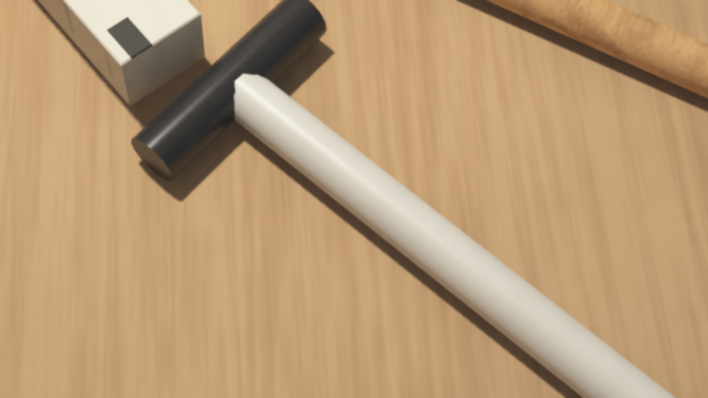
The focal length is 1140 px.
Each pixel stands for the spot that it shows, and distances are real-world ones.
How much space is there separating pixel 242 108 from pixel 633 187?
0.194 metres

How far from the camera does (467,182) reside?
0.553m

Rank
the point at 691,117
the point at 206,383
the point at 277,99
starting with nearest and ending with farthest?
the point at 206,383 → the point at 277,99 → the point at 691,117

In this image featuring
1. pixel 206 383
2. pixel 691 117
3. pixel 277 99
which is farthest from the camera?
pixel 691 117

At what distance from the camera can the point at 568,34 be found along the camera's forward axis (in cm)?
58.1

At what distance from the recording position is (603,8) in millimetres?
570

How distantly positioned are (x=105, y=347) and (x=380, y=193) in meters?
0.141

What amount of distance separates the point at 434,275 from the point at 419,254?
0.48 inches

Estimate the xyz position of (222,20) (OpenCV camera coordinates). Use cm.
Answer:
(-6.7, -9.1, 58.2)

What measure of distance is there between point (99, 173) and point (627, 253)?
254 mm

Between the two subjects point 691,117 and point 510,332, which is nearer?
point 510,332

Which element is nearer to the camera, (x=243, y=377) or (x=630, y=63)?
(x=243, y=377)

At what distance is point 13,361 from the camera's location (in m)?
0.501

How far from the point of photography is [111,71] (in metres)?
0.544

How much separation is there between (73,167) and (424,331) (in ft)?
0.601

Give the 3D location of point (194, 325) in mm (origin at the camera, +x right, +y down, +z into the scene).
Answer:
(-72, 57, 514)

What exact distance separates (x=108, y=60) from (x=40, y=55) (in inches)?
2.01

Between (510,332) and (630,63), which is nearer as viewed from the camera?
(510,332)

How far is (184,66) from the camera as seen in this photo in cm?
56.5

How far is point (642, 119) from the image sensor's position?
0.574 metres

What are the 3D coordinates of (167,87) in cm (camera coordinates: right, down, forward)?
(-9.2, -5.5, 56.4)

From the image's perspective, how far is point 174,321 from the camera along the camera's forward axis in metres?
0.514

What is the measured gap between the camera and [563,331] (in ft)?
1.631
